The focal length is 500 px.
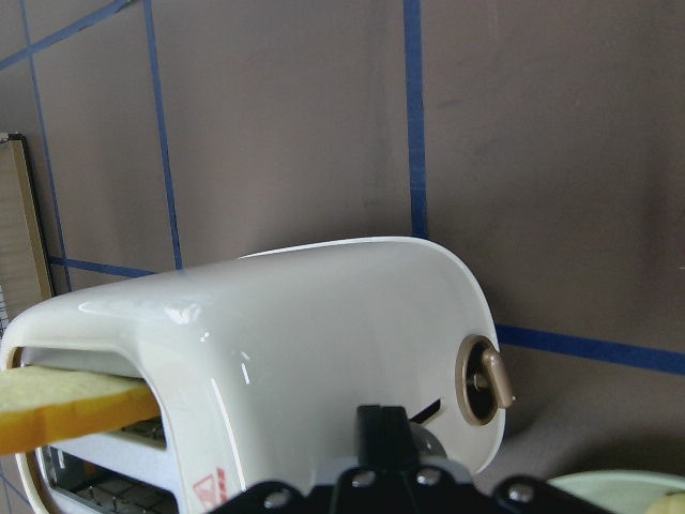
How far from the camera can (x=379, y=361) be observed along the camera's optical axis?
182 mm

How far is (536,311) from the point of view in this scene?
248 millimetres

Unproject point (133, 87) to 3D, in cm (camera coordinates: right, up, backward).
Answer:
(-18.4, 14.8, -43.3)

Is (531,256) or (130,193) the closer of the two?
(531,256)

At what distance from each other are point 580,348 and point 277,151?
0.220 metres

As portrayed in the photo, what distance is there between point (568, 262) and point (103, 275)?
0.477m

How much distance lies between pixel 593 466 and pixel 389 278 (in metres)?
0.144

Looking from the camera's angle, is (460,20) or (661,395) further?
(460,20)

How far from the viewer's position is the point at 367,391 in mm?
174

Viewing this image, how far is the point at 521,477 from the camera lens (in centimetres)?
11.0

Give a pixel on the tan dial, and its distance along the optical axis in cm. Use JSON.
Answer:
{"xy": [488, 384], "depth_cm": 21.9}

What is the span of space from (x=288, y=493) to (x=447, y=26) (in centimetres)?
22.7

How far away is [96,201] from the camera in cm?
51.4

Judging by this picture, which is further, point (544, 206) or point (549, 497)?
point (544, 206)

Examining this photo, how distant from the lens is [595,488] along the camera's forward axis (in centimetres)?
23.0

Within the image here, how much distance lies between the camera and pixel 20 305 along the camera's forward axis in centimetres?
62.7

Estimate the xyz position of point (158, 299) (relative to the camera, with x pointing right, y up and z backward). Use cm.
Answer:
(-6.4, -1.5, -17.1)

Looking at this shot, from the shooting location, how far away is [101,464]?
209 mm
